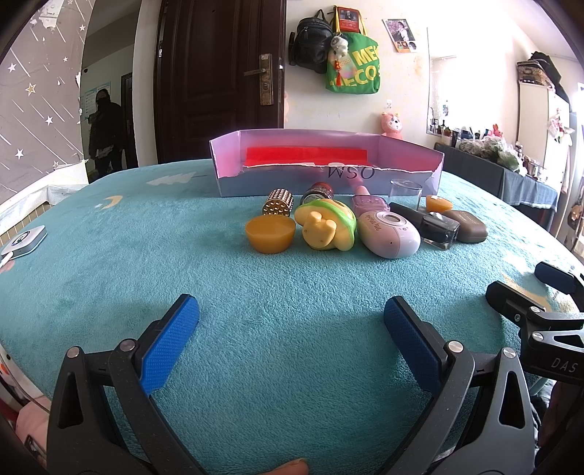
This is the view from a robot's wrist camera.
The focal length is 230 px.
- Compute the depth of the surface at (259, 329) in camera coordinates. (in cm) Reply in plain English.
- Close to 10.2 centimetres.
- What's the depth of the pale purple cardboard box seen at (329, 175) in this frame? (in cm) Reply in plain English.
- It's roughly 24.7 centimetres from the lens.
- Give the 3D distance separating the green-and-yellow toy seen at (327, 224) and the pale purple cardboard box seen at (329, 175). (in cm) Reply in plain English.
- Straight line: 12.0 centimetres.
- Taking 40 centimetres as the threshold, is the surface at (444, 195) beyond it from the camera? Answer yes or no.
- no
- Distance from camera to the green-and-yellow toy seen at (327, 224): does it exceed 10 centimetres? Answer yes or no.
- yes
